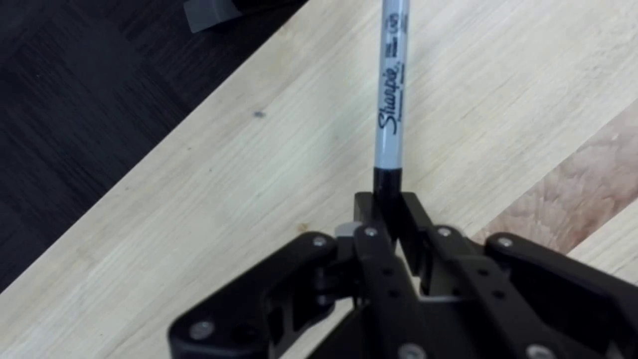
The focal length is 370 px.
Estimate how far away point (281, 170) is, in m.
0.20
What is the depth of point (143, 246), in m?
0.20
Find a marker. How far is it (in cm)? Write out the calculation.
Position in the image: (389, 150)
Endpoints: (378, 98), (403, 99)
Apparent span = sqrt((403 - 378)^2 + (99 - 98)^2) = 25 px
Real span: about 1.1 cm
Distance from the camera = focal length * real span / apparent span = 370 * 1.1 / 25 = 16.3 cm
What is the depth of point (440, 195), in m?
0.20
